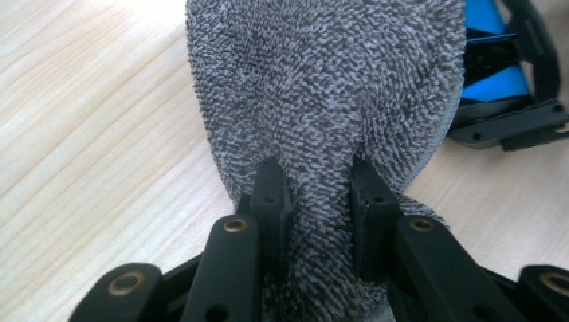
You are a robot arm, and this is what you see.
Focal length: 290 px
how far is it the toy car seen at column 501, row 81 to the fuzzy grey cloth seen at column 329, row 101
Report lengths in cm. Just the number. 8.8
Pick the farther one: the fuzzy grey cloth seen at column 329, row 101 or the toy car seen at column 501, row 81. toy car
Please report how much more distance separates the camera from pixel column 434, row 191 than from pixel column 426, row 152. Report lengths in cm. Just the number. 4.9
